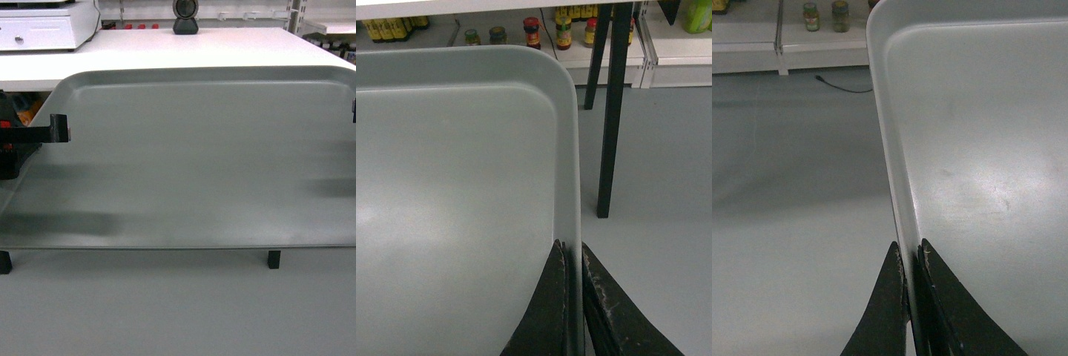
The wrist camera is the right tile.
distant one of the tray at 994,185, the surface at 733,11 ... the surface at 733,11
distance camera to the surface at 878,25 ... 14 cm
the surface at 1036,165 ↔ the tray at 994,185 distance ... 2 cm
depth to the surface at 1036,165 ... 12 cm
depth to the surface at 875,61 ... 14 cm
